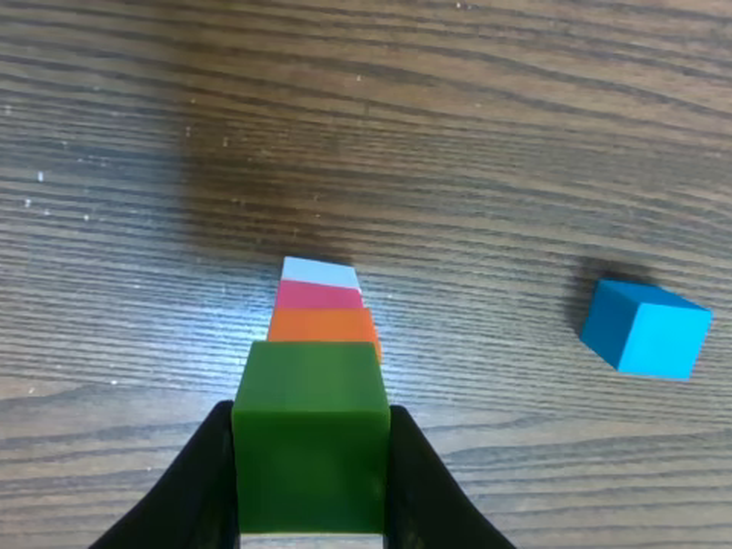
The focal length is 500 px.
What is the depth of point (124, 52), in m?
0.161
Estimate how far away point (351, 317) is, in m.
0.124
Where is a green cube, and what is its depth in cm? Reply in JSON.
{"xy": [308, 400], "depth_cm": 8.4}
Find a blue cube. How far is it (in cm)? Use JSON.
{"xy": [644, 327], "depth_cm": 16.4}
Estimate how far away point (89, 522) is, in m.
0.215
